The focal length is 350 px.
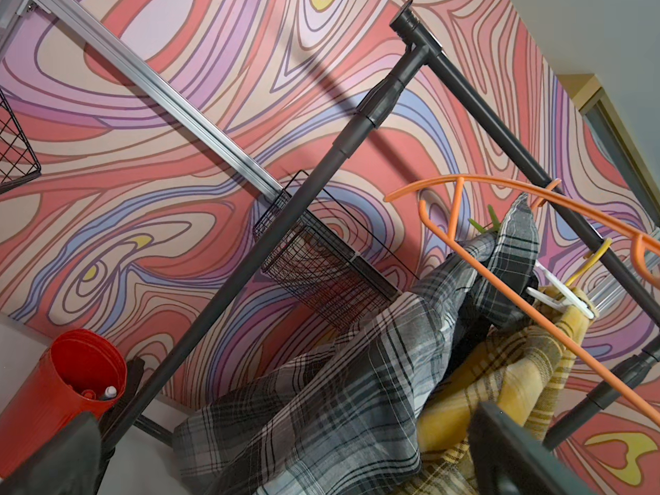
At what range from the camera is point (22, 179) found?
30.4 centimetres

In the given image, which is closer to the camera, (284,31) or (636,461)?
(284,31)

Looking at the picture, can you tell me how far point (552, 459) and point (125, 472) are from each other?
2.051 feet

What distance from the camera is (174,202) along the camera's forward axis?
57.8 centimetres

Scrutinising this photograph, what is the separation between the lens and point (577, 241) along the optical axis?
36.38 inches

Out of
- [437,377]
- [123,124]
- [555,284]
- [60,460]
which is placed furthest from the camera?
[123,124]

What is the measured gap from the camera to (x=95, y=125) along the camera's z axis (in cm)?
48.4

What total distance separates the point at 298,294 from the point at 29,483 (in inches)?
26.46

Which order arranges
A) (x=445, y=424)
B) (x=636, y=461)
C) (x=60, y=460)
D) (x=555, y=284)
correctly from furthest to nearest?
1. (x=636, y=461)
2. (x=555, y=284)
3. (x=445, y=424)
4. (x=60, y=460)

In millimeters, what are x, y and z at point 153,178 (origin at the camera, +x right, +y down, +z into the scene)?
(-298, -110, 550)

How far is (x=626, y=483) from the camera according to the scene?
77.5 centimetres

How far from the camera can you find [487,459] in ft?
0.30

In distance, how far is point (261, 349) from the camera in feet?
2.47

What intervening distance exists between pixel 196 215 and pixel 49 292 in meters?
0.29

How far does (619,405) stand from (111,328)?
102.6 centimetres

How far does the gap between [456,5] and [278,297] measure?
0.58 meters

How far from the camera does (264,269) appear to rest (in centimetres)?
68.5

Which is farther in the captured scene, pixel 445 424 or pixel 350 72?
pixel 350 72

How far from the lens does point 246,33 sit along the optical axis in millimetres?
519

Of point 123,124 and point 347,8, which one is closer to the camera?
point 123,124

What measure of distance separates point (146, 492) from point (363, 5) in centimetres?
79.4

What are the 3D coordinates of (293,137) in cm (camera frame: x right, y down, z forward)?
(-6.7, -18.1, 61.2)

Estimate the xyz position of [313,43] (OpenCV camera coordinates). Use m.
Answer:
(-0.030, -0.311, 0.564)
